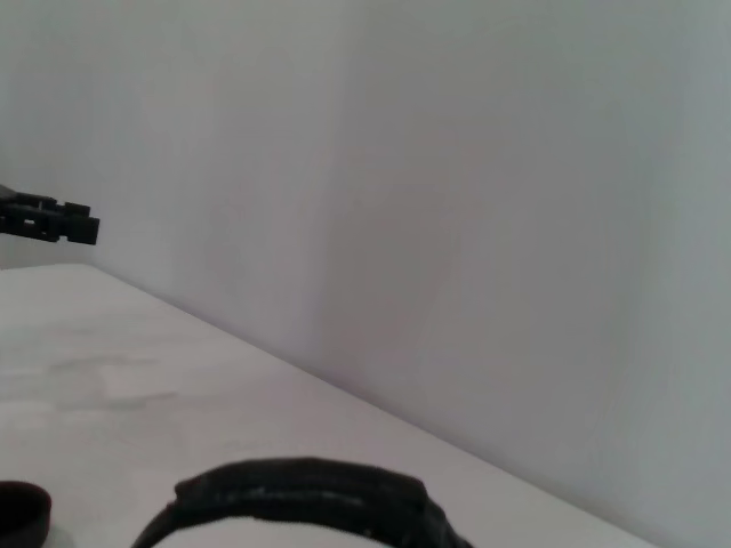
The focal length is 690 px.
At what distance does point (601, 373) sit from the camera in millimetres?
456

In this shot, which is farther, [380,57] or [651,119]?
[380,57]

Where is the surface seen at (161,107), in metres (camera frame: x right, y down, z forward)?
(-0.227, -0.180, 0.746)

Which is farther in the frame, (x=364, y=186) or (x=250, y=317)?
(x=250, y=317)

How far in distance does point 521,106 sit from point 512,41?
43 millimetres

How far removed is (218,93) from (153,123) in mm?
124

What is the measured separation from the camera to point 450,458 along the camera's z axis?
0.51m

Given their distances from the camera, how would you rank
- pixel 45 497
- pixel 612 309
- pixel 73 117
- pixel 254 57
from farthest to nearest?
pixel 73 117, pixel 254 57, pixel 612 309, pixel 45 497

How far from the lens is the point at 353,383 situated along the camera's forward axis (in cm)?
61.2

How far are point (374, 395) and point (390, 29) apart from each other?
0.30 metres

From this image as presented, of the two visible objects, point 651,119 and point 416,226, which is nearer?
point 651,119

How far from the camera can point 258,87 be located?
636mm

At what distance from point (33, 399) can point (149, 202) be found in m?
0.31

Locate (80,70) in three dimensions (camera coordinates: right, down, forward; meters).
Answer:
(-0.355, -0.250, 0.847)

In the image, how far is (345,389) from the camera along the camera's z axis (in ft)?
2.03

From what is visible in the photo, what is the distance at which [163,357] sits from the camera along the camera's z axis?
63.7 cm

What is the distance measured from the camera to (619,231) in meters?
0.43

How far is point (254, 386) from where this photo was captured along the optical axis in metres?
0.60

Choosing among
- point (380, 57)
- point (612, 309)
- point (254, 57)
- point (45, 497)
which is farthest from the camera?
point (254, 57)

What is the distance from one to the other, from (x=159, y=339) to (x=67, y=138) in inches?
14.59

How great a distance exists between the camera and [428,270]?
0.54 metres

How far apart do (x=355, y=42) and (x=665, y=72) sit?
244 millimetres

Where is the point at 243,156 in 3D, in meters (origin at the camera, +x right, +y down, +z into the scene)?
(-0.125, -0.115, 0.668)
